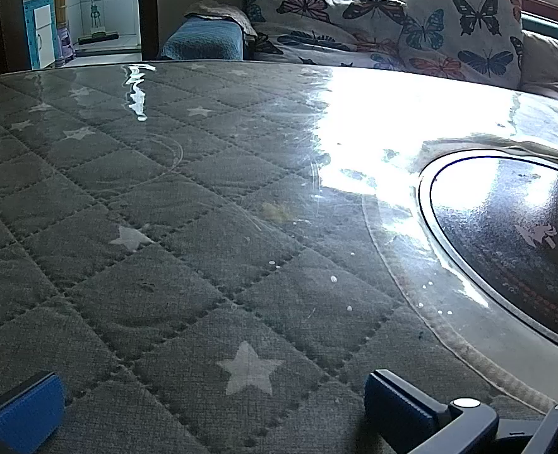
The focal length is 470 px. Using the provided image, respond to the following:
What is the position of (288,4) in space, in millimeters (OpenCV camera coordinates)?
(60, -863, 1683)

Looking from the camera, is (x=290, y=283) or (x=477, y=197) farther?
(x=477, y=197)

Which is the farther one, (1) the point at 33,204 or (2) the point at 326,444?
(1) the point at 33,204

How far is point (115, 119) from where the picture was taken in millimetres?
374

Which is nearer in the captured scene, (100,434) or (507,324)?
(100,434)

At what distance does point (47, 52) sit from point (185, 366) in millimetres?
3464

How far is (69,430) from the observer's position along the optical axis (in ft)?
0.448

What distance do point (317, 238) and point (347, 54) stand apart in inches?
62.65

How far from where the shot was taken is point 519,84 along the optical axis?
5.822 ft

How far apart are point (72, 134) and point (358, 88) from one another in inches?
11.51

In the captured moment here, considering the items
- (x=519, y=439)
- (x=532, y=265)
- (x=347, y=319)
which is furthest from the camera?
(x=532, y=265)

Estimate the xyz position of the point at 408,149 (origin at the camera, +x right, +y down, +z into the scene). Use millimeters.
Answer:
(102, -61, 357)

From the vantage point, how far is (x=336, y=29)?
169.5 cm

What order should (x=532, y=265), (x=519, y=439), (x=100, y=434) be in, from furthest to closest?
1. (x=532, y=265)
2. (x=100, y=434)
3. (x=519, y=439)

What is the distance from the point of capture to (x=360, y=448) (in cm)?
14.3

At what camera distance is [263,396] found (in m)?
0.159

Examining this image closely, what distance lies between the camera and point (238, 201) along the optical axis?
26.8 centimetres

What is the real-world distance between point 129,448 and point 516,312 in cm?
18.6

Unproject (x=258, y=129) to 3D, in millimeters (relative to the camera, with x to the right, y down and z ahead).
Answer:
(-15, -76, 363)

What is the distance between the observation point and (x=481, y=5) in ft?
5.529

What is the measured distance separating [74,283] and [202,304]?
6.1 cm

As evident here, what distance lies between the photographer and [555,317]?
0.690 ft

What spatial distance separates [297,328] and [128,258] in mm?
89
